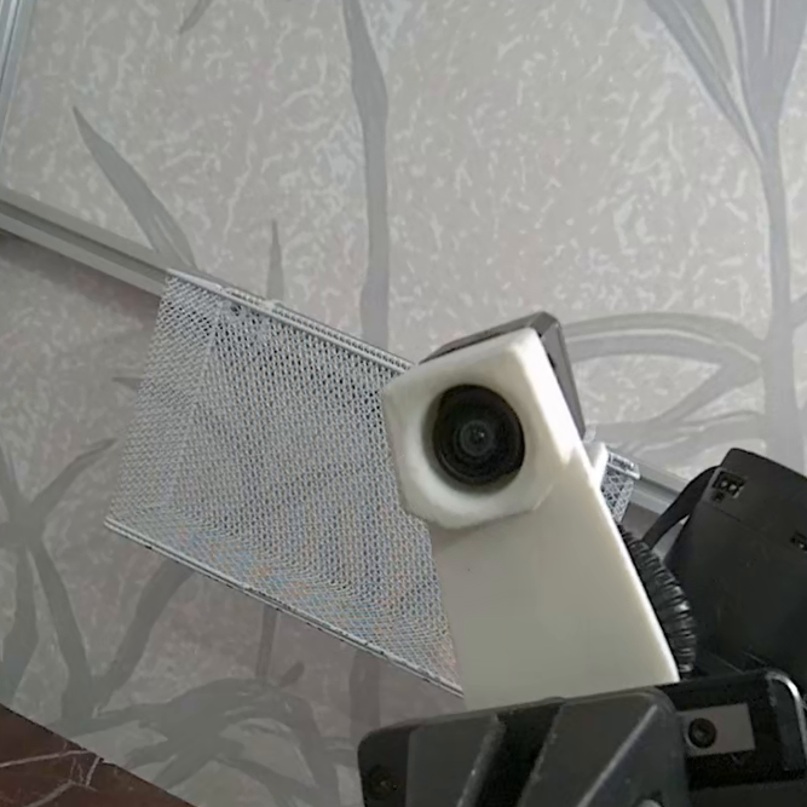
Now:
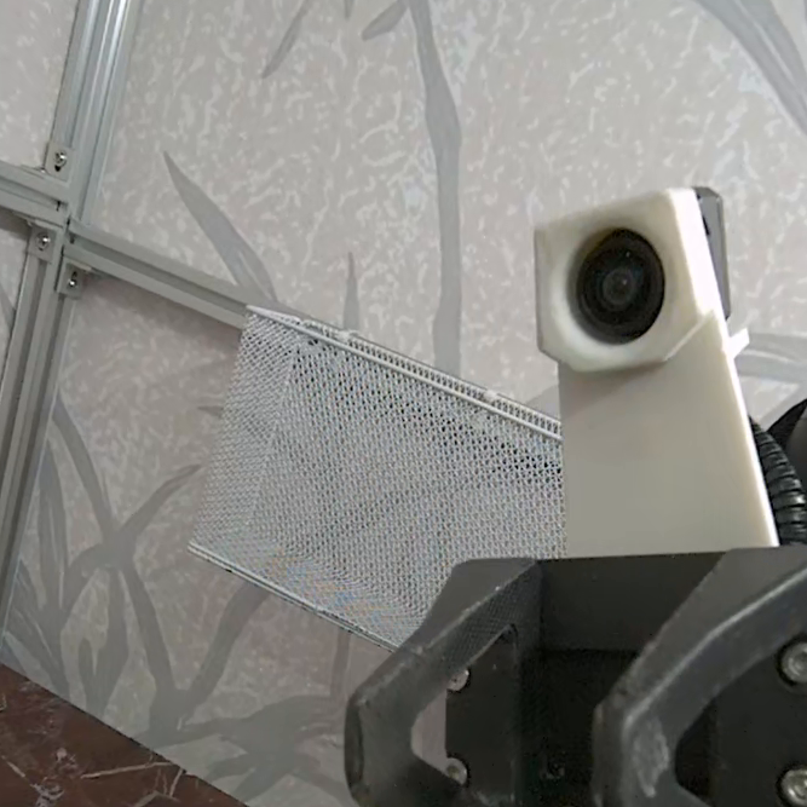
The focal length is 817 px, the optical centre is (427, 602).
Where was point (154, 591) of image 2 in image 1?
[66, 572]
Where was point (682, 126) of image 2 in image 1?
[609, 105]
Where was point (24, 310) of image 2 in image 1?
out of view
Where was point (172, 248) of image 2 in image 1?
[83, 209]
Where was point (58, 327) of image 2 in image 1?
out of view
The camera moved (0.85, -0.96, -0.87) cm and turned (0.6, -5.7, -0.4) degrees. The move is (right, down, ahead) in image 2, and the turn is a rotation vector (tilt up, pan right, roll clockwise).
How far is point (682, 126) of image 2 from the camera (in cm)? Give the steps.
Same point in image 1: (609, 105)
Lens distortion: small, but non-square pixels can throw off triangulation
Estimated depth ≈ 58.7 cm
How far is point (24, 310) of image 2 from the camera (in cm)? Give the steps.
Same point in image 1: out of view, so can't triangulate
Estimated depth ≈ 73.5 cm
